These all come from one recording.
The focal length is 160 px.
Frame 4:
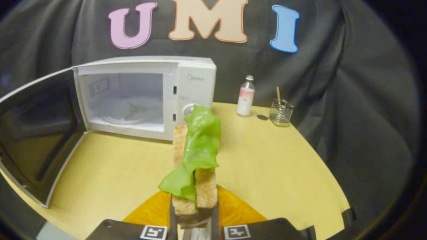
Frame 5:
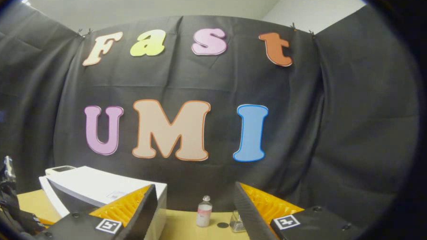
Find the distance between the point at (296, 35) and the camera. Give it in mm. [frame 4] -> 581 mm
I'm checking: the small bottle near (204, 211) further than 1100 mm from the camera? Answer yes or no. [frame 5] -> no
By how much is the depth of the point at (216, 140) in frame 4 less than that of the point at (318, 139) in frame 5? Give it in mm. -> 572 mm
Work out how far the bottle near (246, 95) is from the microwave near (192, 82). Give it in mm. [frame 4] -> 365 mm
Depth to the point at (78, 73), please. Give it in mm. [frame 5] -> 673 mm
